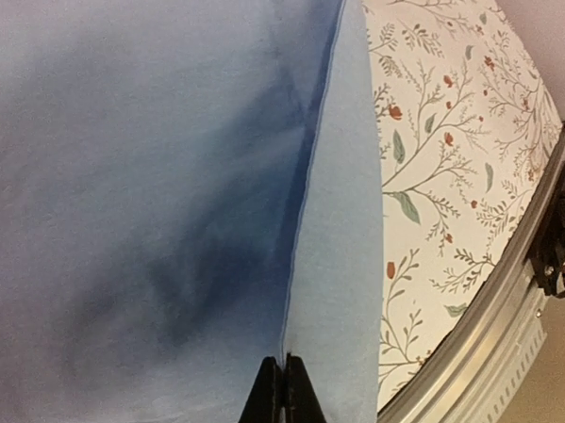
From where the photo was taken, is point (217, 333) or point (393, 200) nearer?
point (217, 333)

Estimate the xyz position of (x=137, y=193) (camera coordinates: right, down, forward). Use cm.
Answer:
(-7.2, -0.9, 14.8)

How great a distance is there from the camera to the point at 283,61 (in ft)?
0.61

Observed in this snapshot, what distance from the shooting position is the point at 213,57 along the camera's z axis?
16.7 cm

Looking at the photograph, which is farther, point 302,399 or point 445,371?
point 445,371

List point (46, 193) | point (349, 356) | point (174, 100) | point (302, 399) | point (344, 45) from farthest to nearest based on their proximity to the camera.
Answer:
point (344, 45), point (349, 356), point (174, 100), point (46, 193), point (302, 399)

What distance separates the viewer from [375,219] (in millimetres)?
198

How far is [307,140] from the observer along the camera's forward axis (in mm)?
187

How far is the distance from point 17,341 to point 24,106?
0.406 ft

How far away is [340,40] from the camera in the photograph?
209 millimetres

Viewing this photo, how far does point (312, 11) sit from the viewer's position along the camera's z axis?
20.0 centimetres

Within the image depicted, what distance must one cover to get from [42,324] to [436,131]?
284 mm

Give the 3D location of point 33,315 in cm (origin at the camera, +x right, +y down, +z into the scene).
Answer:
(-12.5, 5.3, 12.2)

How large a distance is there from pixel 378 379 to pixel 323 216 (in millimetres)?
114

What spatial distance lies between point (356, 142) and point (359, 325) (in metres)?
0.12

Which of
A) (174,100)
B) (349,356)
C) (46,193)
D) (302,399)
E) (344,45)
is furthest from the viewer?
(344,45)

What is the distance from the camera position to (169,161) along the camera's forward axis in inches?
6.11

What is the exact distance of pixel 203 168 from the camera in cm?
16.2

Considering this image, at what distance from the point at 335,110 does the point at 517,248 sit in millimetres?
222

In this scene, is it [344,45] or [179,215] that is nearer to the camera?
[179,215]

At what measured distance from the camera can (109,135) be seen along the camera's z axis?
5.69 inches

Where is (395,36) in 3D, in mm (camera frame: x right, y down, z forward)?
(91, -141, 222)

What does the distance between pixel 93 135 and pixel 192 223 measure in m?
0.07
